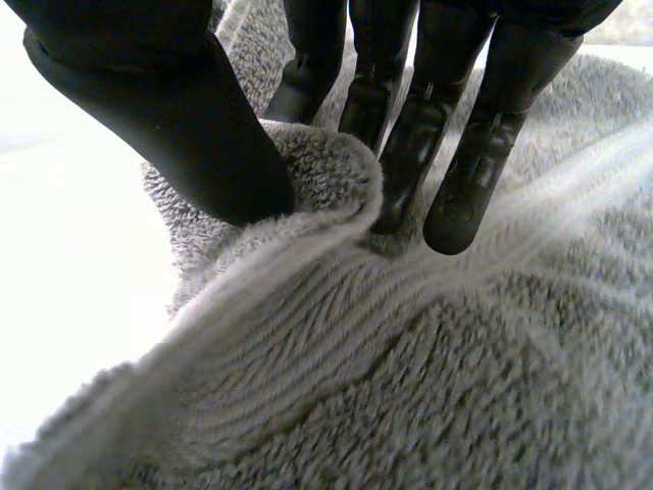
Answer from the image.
Input: The point at (638, 20) — depth? Spell it out.
Output: twenty-one inches
